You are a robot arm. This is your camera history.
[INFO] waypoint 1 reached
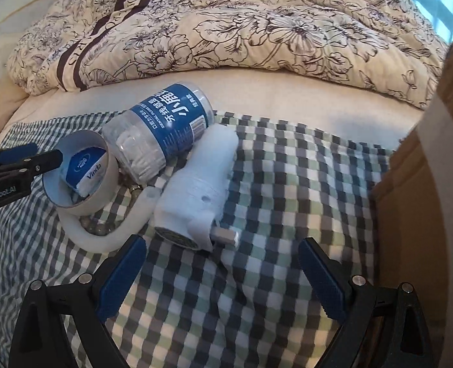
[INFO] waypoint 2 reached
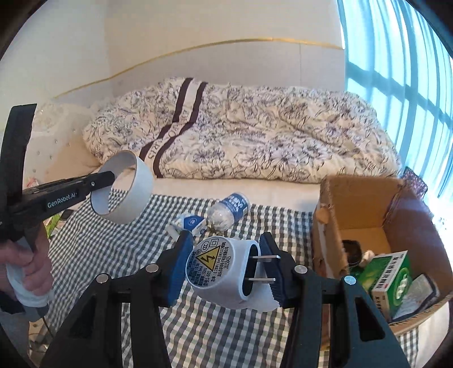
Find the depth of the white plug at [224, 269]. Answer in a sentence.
I'd estimate 8.8 cm.
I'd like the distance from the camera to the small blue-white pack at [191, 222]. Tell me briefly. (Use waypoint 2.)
Roughly 38.9 cm.
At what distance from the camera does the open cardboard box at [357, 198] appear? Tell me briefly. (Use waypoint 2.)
Somewhere near 27.3 cm.
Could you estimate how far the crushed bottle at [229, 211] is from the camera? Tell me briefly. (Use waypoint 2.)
37.2 cm or so.
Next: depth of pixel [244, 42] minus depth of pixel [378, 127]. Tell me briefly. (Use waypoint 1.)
Roughly 3.4 cm.
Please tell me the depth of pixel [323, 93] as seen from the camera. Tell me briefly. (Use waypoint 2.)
Roughly 62.5 cm from the viewpoint.
